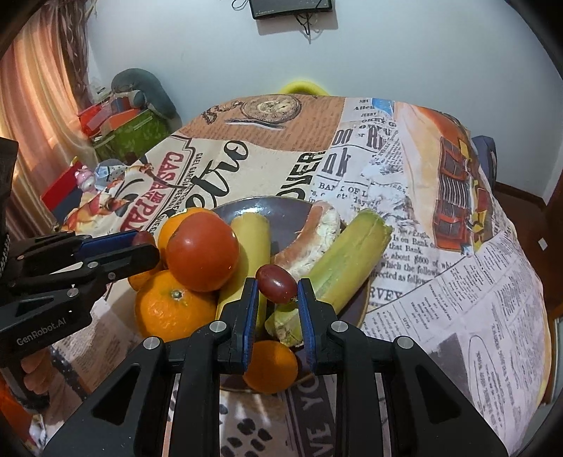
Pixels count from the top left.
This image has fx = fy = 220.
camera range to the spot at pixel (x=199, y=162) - 355 mm.
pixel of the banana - (x=252, y=239)
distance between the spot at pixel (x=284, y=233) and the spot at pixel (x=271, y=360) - 128 mm.
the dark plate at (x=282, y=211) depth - 228 mm.
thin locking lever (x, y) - No thin locking lever in this image.
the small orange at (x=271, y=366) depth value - 103 mm.
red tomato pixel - (x=202, y=251)
